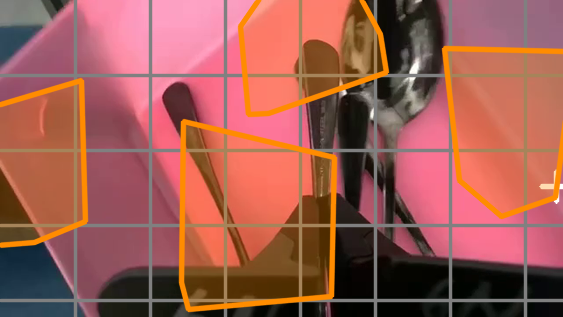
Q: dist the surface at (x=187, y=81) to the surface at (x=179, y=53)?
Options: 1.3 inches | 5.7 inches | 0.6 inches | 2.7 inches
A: 0.6 inches
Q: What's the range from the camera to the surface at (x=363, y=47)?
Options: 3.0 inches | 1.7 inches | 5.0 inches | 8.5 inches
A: 5.0 inches
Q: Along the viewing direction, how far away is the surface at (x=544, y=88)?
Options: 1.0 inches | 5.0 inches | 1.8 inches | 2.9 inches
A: 5.0 inches
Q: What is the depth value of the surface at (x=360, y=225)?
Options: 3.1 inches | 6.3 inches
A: 3.1 inches
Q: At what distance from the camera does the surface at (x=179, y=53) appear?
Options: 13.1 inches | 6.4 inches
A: 6.4 inches
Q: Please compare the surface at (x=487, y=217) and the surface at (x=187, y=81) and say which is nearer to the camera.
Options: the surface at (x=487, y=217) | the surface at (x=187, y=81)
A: the surface at (x=487, y=217)
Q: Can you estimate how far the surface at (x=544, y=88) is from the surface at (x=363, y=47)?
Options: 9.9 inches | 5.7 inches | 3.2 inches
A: 3.2 inches
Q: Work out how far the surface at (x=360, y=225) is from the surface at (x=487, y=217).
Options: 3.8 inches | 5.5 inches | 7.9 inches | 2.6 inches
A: 3.8 inches
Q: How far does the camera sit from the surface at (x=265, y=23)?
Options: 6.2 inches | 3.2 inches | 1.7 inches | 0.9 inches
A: 6.2 inches
